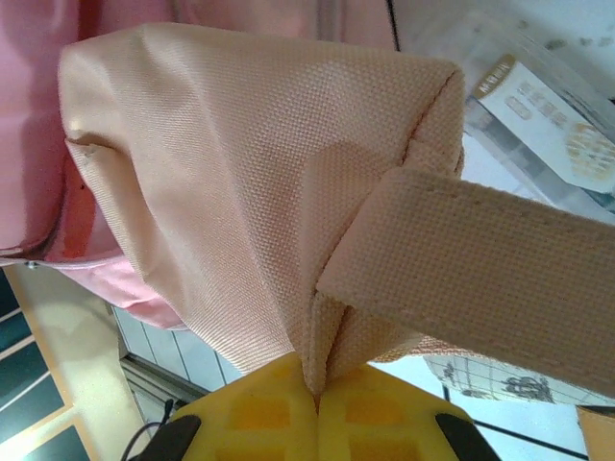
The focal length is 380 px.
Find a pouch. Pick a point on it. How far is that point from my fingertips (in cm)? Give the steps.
Where the fingertips would meet: at (315, 374), depth ≈ 9.3 cm
Pouch: at (250, 173), depth ≈ 9.3 cm
Forward = object depth - fingertip depth = 9.3 - 9.3 = 0.0 cm
Right of the fingertips ≈ -1.6 cm
Down from the fingertips ≈ -4.9 cm
Straight-line distance = sqrt(forward^2 + right^2 + down^2) = sqrt(0.0^2 + (-1.6)^2 + (-4.9)^2) = 5.2 cm
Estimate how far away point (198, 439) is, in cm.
5.7
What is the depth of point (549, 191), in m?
0.179
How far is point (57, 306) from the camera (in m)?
0.679
